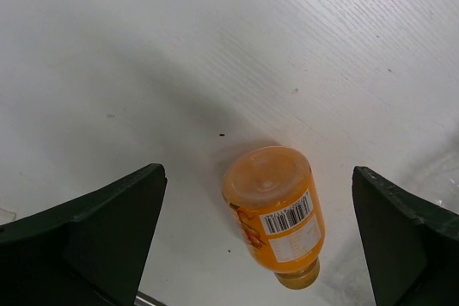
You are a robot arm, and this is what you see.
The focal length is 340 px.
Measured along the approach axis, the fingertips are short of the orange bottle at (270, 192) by 26 mm.
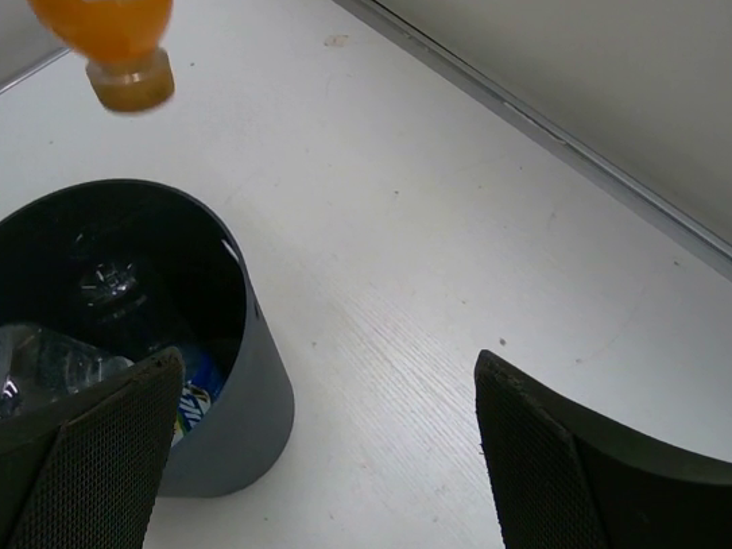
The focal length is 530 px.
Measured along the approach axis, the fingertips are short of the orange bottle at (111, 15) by 162 mm.
